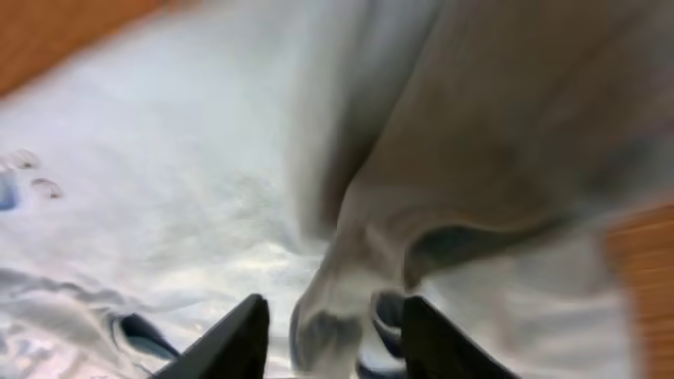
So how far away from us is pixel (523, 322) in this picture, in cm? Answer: 15.6 cm
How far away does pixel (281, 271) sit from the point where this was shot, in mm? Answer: 176 mm
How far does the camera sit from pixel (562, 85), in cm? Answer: 10.8 cm
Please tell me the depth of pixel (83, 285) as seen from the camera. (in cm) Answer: 22.4 cm
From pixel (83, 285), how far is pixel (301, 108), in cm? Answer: 20.2 cm
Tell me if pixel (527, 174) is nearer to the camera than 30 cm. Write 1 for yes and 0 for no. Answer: 1
